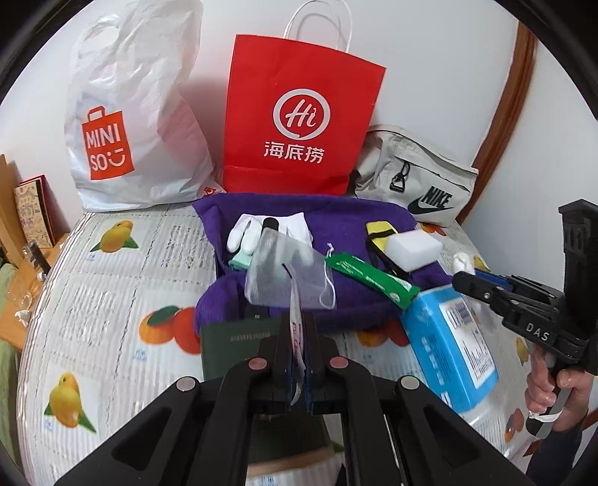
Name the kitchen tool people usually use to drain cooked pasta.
A colander

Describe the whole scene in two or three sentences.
A table with a fruit-printed cover holds a purple cloth with white gloves, a mesh pouch, a green packet and a white block on it, with a blue-and-white package beside it. Behind the cloth stand a white MINISO bag, a red paper bag with a white Hi logo and a pale Nike bag. A hand on the right holds a black handheld device, and black gripper parts reach in from the bottom.

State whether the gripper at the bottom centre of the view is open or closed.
Closed, or nearly so

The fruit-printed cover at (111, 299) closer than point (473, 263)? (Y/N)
Y

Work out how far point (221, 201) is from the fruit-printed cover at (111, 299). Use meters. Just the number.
0.195

